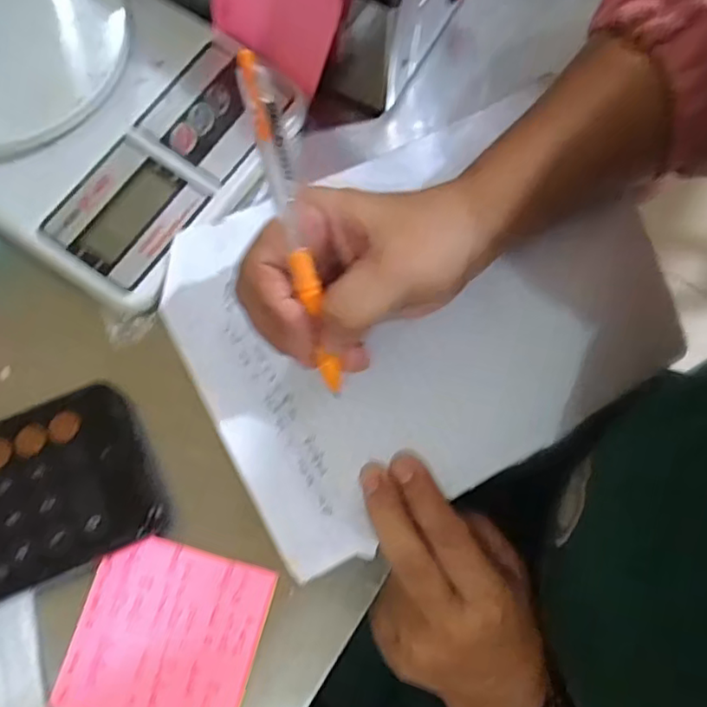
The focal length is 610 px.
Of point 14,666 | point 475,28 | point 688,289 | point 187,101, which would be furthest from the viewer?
point 688,289

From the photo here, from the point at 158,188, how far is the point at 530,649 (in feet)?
0.949

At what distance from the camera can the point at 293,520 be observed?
269 millimetres

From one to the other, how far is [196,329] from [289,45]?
15.3 cm

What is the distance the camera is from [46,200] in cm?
30.2

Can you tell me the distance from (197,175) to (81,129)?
5.9 cm

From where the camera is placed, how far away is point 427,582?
0.838ft

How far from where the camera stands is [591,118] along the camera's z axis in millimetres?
285

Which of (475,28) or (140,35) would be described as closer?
(140,35)

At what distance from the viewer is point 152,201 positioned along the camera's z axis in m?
0.313

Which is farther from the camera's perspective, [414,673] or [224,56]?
[224,56]

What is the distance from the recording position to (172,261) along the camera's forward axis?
11.94 inches

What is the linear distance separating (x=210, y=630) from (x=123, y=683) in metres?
0.040

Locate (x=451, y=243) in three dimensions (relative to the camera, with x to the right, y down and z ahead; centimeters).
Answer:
(4.0, -4.4, 25.8)

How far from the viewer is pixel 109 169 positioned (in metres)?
0.313

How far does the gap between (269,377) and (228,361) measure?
0.022 meters

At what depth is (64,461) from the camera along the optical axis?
0.271 m

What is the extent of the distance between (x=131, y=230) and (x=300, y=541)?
6.82 inches

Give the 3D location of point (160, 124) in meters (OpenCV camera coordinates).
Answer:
(-0.099, -0.116, 0.324)

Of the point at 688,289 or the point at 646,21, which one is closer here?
the point at 646,21

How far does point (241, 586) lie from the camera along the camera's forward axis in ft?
0.839

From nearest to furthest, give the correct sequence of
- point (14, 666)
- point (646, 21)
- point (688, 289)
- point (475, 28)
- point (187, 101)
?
1. point (14, 666)
2. point (646, 21)
3. point (187, 101)
4. point (475, 28)
5. point (688, 289)

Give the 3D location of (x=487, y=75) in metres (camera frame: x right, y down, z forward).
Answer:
(0.074, -0.152, 0.360)
